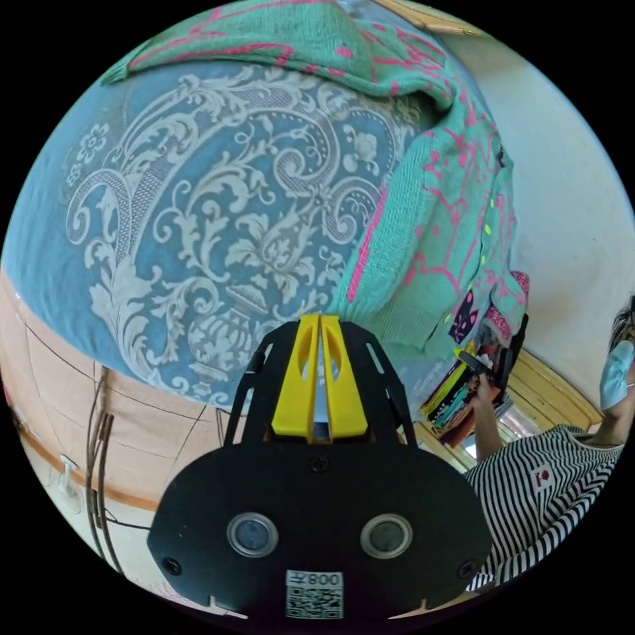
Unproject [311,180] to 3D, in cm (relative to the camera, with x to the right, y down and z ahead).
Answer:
(-0.8, -15.1, 16.4)

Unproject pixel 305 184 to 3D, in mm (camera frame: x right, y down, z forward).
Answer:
(-15, -145, 164)

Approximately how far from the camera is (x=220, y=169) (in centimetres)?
12.0

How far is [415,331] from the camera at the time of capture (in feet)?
1.166

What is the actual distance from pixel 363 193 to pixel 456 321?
1.580ft

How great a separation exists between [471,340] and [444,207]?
85.7cm

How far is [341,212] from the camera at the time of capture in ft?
0.646

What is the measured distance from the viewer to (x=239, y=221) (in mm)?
154

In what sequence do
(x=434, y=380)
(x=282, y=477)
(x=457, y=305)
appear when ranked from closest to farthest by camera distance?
(x=282, y=477) < (x=457, y=305) < (x=434, y=380)

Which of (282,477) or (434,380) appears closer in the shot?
(282,477)

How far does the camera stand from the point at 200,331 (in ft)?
0.589

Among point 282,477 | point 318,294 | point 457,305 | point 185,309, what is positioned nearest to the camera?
point 282,477

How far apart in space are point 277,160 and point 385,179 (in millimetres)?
147

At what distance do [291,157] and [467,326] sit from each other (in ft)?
2.498

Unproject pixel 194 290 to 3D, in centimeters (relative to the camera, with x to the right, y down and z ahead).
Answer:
(-12.5, -3.2, 16.0)

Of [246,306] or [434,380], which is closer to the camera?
[246,306]

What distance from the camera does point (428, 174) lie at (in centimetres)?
17.7

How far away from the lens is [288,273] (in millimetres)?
202

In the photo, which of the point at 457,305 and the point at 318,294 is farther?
the point at 457,305

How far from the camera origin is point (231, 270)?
0.171m

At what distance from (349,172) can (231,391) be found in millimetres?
316

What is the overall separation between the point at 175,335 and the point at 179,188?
0.486 feet

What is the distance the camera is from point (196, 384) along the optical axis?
198mm
